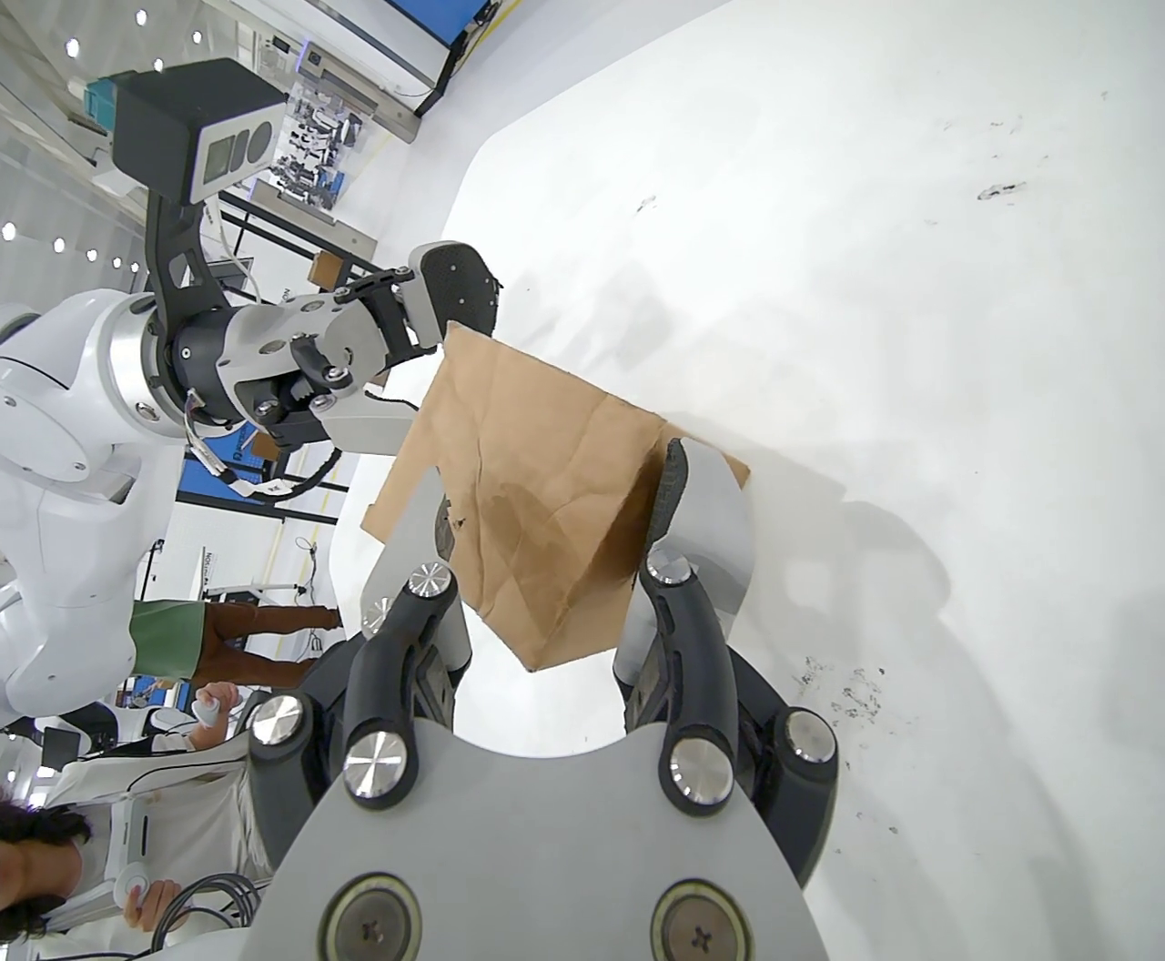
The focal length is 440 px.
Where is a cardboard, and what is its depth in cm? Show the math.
Pixel: (552, 469)
Opposite edges: (477, 610), (580, 378)
Span in the image = √((580 - 477)² + (610 - 378)²) = 254 px
Actual span ≈ 7.7 cm
Depth = focal length × actual span / span in the image = 440 × 7.7 / 254 = 13.3 cm
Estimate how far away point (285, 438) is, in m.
0.175
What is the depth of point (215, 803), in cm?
89.6
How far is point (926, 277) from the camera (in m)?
0.134
